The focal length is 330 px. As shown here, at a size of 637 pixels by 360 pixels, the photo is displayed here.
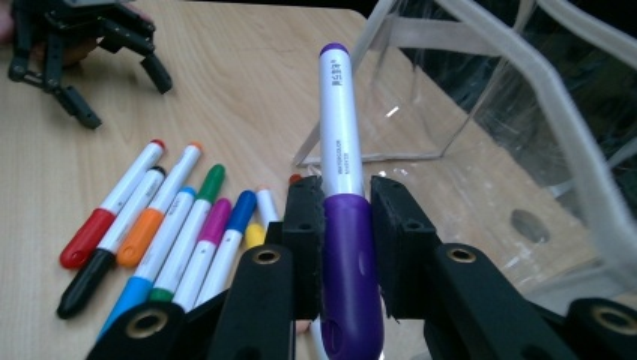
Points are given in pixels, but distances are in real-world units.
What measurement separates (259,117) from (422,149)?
8.47 inches

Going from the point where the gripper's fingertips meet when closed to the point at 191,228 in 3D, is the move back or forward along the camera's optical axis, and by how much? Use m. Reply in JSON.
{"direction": "forward", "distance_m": 0.149}

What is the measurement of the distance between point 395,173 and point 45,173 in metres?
0.342

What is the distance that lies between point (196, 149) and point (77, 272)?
0.455 feet

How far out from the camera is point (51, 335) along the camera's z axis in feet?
0.675

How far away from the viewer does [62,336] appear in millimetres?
206

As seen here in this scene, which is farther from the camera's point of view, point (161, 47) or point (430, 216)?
point (161, 47)

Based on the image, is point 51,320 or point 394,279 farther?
point 51,320

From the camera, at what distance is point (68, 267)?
22.3 cm

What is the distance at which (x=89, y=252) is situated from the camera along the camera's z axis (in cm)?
23.2

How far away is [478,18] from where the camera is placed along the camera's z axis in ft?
0.627

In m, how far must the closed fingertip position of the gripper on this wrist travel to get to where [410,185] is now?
0.284

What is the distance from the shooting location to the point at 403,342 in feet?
0.843

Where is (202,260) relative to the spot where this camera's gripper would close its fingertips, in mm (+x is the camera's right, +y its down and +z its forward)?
(-96, 54, 134)

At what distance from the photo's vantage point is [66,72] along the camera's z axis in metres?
0.359

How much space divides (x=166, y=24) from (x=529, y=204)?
1.830 feet

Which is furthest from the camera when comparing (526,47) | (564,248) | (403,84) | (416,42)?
(403,84)

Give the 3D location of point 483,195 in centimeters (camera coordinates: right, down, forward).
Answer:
(20.2, 1.9, 39.9)

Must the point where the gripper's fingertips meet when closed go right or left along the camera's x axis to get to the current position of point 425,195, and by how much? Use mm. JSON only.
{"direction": "right", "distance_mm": 115}

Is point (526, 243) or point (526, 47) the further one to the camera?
point (526, 243)

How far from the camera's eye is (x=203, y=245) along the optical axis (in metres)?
0.253

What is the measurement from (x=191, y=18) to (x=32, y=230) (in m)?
0.388

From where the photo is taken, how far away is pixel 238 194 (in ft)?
1.019

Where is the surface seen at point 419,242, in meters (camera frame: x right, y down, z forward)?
(0.022, 0.014, 0.072)

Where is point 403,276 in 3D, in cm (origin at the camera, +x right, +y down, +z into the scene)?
(1.9, 2.2, 7.4)

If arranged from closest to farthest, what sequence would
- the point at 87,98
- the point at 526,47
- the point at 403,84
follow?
the point at 526,47 < the point at 87,98 < the point at 403,84

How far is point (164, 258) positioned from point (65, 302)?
0.062 meters
